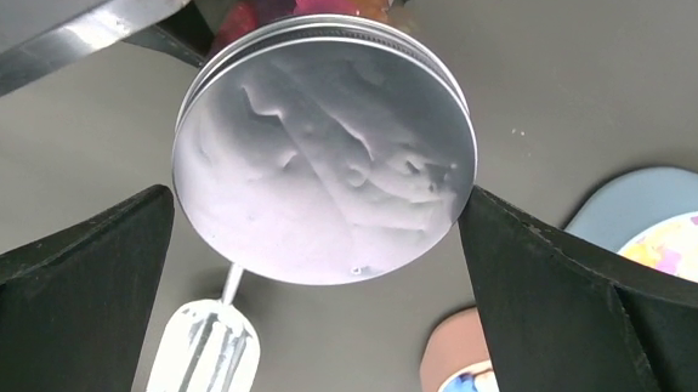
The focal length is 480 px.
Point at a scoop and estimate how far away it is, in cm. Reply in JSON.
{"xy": [198, 367], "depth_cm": 28.5}
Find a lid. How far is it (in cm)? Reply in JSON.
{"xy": [325, 162], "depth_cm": 12.3}
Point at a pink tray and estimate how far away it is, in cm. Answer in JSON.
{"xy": [458, 369], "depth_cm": 28.2}
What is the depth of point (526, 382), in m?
0.100
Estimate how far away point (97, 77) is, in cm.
22.1
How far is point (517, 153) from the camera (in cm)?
24.9
